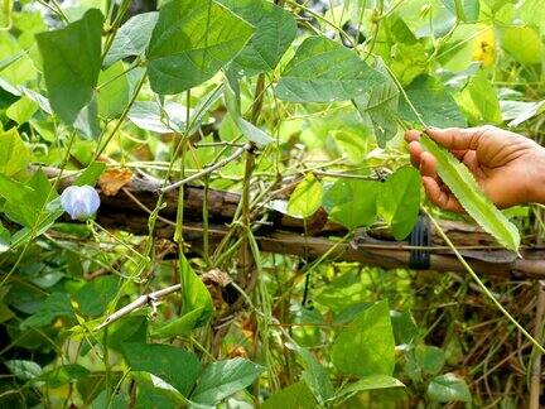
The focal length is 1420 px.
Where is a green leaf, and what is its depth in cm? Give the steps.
Position in the image: (72, 63)
Edge pixels: (62, 119), (86, 11)
Apparent size = √((86 − 62)² + (119 − 11)²) = 111 px
Actual size ≈ 10.0 cm
Depth = focal length × actual size ÷ apparent size = 1420 × 10.0 ÷ 111 = 127.9 cm
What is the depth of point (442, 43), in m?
1.79
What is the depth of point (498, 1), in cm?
178.1
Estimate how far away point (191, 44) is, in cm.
140.9
